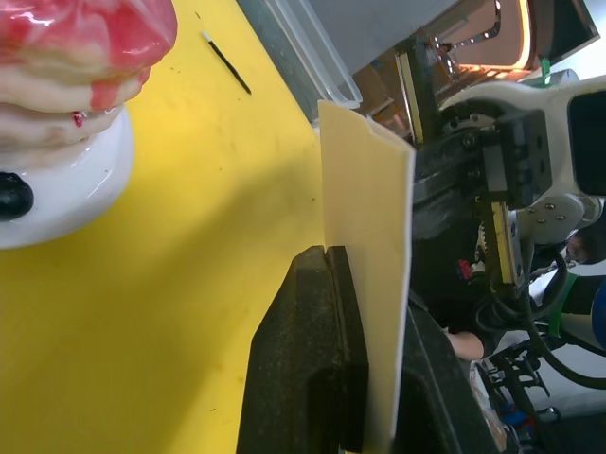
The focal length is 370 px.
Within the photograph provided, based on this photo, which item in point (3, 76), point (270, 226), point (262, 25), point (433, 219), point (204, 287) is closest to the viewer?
point (3, 76)

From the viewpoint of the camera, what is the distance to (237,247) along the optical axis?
203 millimetres

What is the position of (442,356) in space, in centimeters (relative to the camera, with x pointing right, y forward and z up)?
(2.3, 6.2, -2.1)

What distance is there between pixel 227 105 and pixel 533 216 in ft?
0.70

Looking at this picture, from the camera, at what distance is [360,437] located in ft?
0.20

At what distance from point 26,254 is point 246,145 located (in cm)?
16.8

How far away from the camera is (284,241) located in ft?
0.81

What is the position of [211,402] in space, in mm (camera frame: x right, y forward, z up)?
(-35, 141, -65)

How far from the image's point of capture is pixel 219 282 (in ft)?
0.58

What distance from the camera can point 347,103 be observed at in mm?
487

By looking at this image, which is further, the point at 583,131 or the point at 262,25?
the point at 262,25

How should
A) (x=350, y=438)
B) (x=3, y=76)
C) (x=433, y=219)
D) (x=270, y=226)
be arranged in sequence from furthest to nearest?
(x=270, y=226)
(x=433, y=219)
(x=3, y=76)
(x=350, y=438)

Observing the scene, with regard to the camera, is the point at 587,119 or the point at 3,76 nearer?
the point at 3,76

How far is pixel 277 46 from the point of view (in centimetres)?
43.9

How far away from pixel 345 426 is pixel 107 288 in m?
0.10

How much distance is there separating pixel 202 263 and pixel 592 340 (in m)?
0.28

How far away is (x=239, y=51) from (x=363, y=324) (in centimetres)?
33.3

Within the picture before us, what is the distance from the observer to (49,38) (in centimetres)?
7.9

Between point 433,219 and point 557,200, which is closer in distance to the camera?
point 433,219

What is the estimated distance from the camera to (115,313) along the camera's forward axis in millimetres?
127

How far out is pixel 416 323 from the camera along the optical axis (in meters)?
0.07

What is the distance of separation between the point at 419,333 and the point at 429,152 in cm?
8.4

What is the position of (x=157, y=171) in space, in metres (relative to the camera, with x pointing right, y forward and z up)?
(-0.069, 0.175, 0.028)
